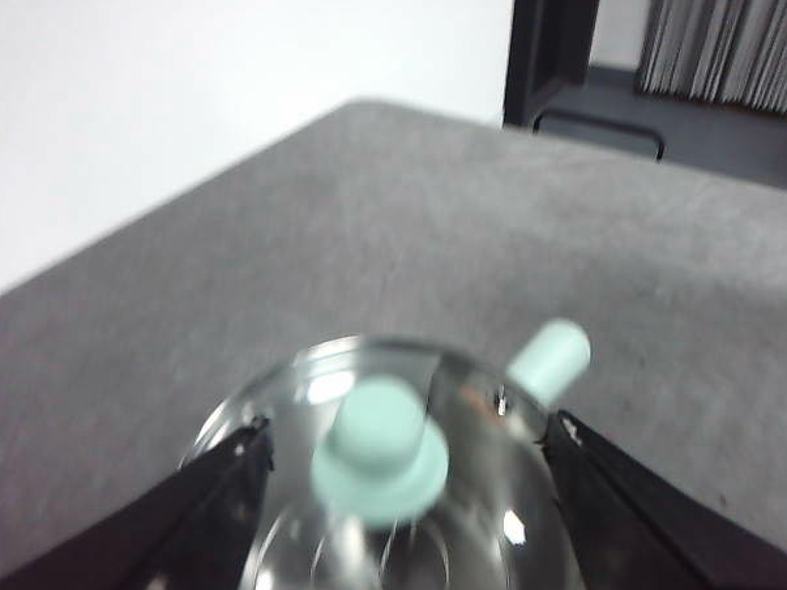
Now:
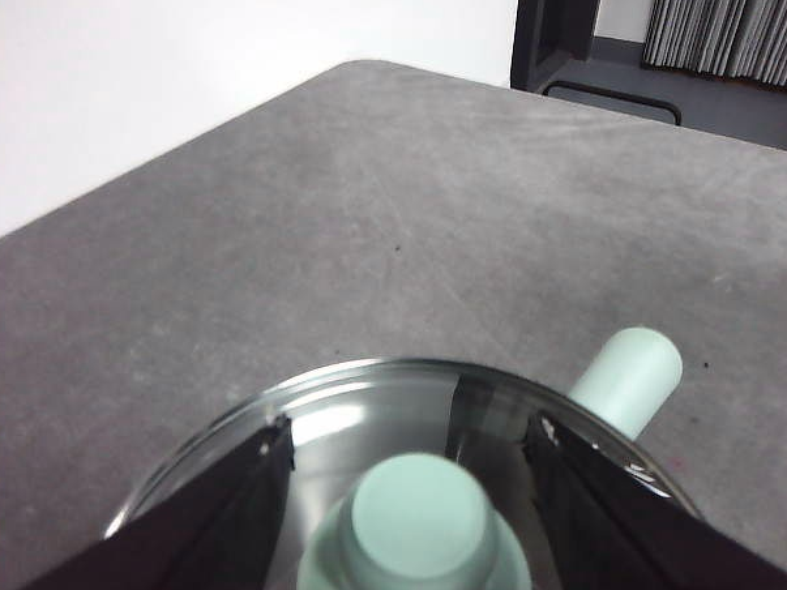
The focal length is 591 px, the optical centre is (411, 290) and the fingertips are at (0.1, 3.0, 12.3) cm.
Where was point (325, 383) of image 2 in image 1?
[318, 364]
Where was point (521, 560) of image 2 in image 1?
[441, 449]
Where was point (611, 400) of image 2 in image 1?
[534, 371]
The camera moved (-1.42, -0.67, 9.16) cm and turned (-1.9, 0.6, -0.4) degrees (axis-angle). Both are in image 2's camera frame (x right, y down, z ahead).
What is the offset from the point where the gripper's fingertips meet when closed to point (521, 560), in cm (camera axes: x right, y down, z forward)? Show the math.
Same point in image 1: (441, 449)
Lens distortion: small
With the camera's turn undone = (441, 449) rotated by (1.9, -0.6, 0.4) degrees = (434, 428)
Shift in y = 428 - 560 = -132 px
Pixels from centre = 428 - 290 = 138 px
Depth = (focal length · move down - pixels from centre · move ahead) / shift = (591 · (-0.67) - 138 · 9.16) / (-132) = (-395.97 - 1264.08) / (-132) = -1660.05 / (-132) = 12.6 cm
Right of the camera = (x - centre x) · depth / focal length = (521 - 411) · 12.6 / 591 = 2.3 cm
Down from the camera = (y - centre y) · depth / focal length = (560 - 290) · 12.6 / 591 = 5.8 cm
Offset = (right, down, depth) - fingertips = (2.3, 5.8, 12.6) - (0.1, 3.0, 12.3) = (2.2, 2.8, 0.3) cm
Between the fingers? no
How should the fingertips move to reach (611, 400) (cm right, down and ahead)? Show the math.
Same point in image 1: (534, 371)
Lens distortion: small
With the camera's turn undone = (534, 371) rotated by (1.9, -0.6, 0.4) degrees = (527, 352)
Shift in x = 527 - 611 = -84 px
Pixels from centre = 527 - 411 = 116 px
Depth = (focal length · move right - pixels from centre · move ahead) / shift = (591 · (-1.42) - 116 · 9.16) / (-84) = (-839.22 - 1062.56) / (-84) = -1901.78 / (-84) = 22.6 cm
Right of the camera = (x - centre x) · depth / focal length = (611 - 411) · 22.6 / 591 = 7.6 cm
Down from the camera = (y - centre y) · depth / focal length = (400 - 290) · 22.6 / 591 = 4.2 cm
Offset = (right, down, depth) - fingertips = (7.6, 4.2, 22.6) - (0.1, 3.0, 12.3) = (7.5, 1.2, 10.3) cm
Between the fingers? no
